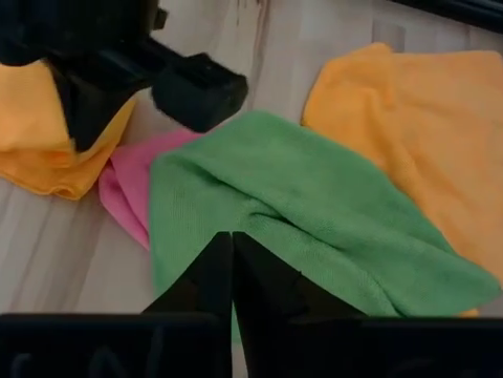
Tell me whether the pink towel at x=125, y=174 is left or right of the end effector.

Left

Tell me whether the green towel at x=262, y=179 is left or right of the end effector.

Right

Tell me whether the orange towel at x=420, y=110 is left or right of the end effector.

Right

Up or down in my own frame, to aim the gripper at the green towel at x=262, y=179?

Down

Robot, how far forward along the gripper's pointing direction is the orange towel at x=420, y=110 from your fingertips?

31 centimeters

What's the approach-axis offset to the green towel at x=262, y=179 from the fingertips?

20 centimeters

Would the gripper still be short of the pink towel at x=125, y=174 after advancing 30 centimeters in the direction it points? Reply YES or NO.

NO

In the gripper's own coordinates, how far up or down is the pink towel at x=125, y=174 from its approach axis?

Down: 3 centimeters

